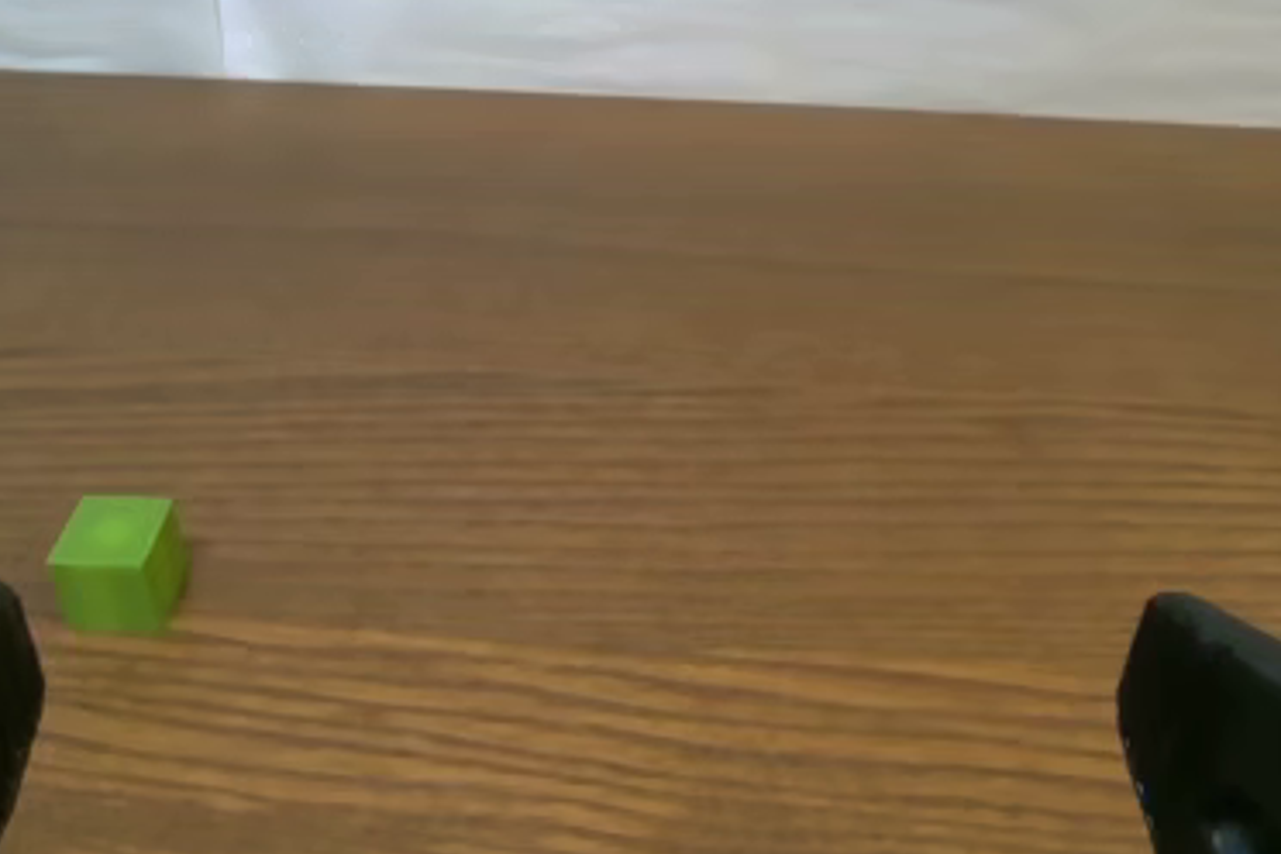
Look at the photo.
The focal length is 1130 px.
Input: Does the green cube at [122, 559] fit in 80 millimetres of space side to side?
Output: yes
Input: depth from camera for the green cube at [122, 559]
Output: 29.7 centimetres
